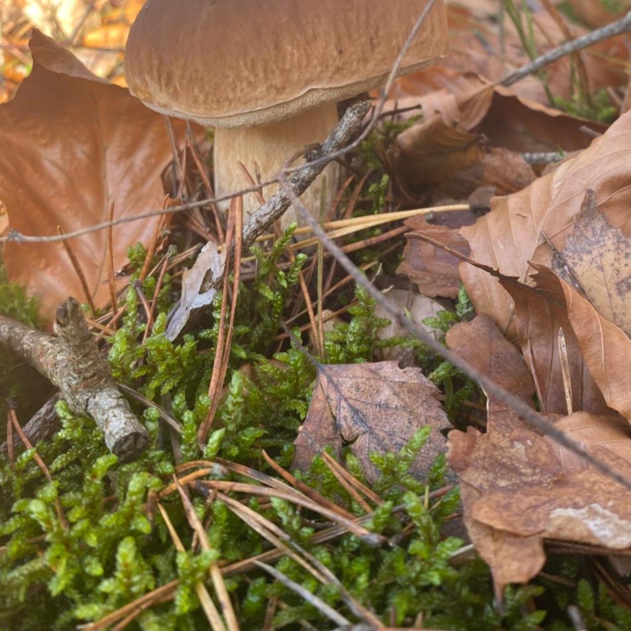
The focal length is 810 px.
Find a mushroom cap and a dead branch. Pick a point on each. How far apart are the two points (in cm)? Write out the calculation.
Mushroom cap: at (282, 21), depth: about 20.5 cm
Dead branch: at (265, 217), depth: about 21.5 cm
Gap across the image: about 5.0 cm
Depth gap = 21.5 - 20.5 = 1.0 cm
Total distance = sqrt(gap across the image^2 + depth gap^2) = sqrt(5.0^2 + 1.0^2) = 5.1 cm
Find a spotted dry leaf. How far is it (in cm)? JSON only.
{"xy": [559, 505], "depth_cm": 14.8}
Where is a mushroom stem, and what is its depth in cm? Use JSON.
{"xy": [274, 156], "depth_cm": 24.6}
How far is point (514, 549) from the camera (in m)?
0.143
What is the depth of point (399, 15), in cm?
21.6
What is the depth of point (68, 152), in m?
0.246
